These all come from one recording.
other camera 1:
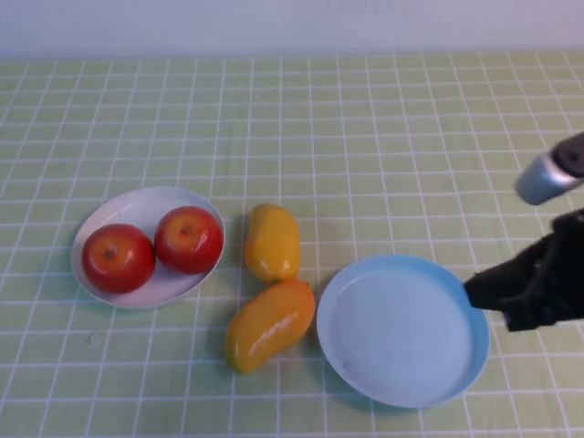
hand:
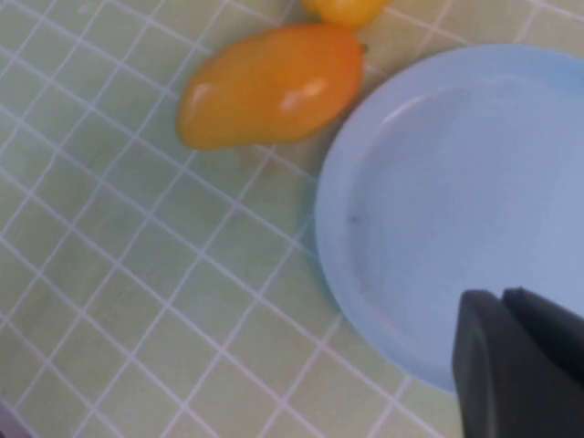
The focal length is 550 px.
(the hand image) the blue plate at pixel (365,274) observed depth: 31.9 cm.
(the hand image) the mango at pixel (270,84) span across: 6.5 cm.
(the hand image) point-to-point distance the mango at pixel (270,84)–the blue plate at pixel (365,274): 12.2 cm.
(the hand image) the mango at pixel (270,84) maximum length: 10.9 cm.
